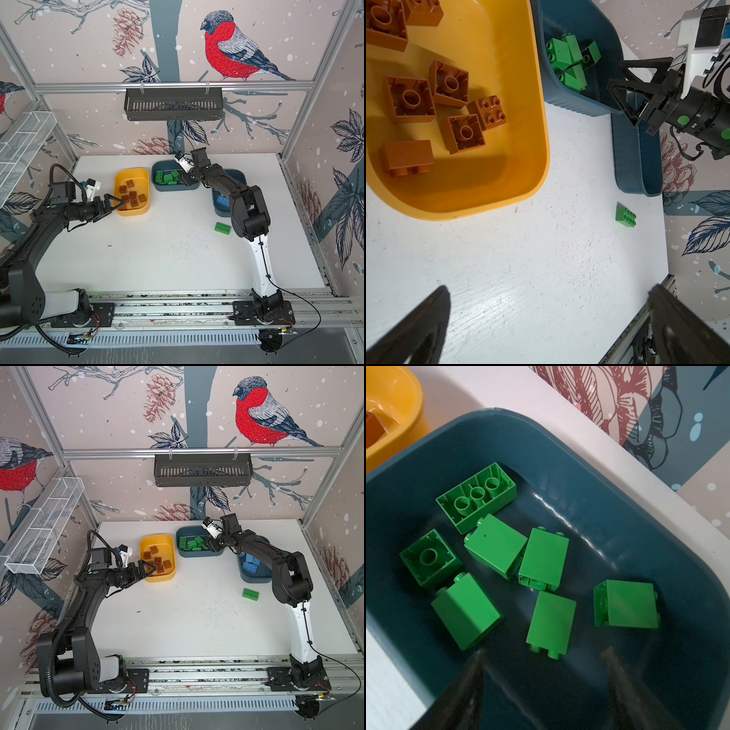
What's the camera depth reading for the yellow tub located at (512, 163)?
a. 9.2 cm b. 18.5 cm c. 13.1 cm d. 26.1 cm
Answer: d. 26.1 cm
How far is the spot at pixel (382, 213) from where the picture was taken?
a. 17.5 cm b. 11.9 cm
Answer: a. 17.5 cm
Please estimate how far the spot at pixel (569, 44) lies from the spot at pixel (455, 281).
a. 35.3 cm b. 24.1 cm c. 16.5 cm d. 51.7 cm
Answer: a. 35.3 cm
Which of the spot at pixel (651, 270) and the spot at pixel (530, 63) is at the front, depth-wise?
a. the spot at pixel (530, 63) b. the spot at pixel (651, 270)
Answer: a. the spot at pixel (530, 63)
